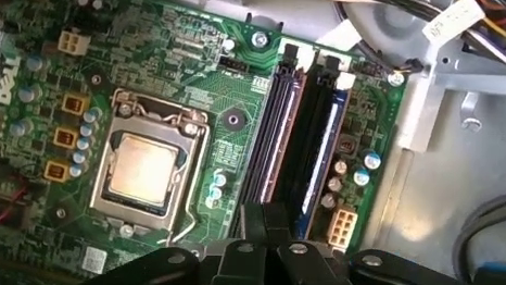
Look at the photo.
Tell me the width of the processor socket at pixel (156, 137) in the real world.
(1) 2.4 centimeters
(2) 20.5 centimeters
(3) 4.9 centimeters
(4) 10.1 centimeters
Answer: (3)
